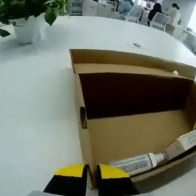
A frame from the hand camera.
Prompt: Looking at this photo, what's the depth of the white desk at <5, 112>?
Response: ~213 mm.

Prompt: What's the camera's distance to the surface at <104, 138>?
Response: ~209 mm.

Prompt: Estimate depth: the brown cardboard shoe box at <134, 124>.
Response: ~238 mm.

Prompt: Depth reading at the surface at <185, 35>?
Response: ~3062 mm.

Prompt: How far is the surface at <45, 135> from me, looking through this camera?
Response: ~200 mm.

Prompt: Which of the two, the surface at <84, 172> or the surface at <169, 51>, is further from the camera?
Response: The surface at <169, 51>.

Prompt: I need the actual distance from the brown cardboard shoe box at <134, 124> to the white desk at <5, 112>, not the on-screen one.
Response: ~279 mm.

